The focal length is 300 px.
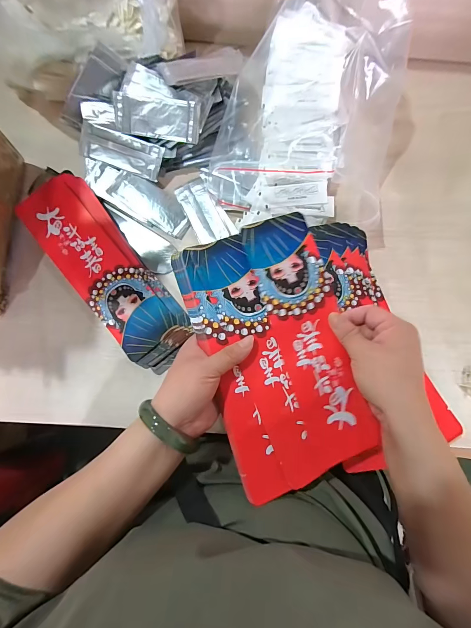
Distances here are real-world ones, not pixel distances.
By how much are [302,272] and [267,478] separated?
0.220 meters

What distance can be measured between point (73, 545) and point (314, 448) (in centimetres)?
23.3

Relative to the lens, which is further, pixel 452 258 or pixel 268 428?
pixel 452 258

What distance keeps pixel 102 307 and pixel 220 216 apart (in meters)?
0.207

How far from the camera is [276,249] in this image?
33.7 cm

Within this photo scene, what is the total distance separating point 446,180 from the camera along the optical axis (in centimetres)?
45.0

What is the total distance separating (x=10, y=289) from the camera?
1.359 ft

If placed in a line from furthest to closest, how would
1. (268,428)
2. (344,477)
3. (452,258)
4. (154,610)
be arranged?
(452,258) → (344,477) → (268,428) → (154,610)

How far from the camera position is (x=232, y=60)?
0.428 m

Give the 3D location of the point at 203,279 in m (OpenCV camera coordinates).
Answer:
(-0.035, -0.037, 0.325)

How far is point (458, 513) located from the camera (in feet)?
0.834

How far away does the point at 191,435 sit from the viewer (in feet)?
0.928

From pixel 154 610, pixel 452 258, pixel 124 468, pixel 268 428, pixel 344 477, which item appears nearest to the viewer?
pixel 154 610

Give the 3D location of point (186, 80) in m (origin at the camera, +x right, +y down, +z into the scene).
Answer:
(-0.067, -0.322, 0.411)

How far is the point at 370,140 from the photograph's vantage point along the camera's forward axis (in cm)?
40.6

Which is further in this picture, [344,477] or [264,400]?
[344,477]

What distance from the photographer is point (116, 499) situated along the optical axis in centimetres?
26.0

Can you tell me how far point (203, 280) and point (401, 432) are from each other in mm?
241

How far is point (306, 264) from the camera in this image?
336 millimetres

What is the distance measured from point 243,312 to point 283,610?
9.02 inches

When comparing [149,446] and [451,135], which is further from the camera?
[451,135]

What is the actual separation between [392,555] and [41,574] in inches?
13.26

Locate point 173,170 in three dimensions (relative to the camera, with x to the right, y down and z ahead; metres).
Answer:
(-0.093, -0.215, 0.447)
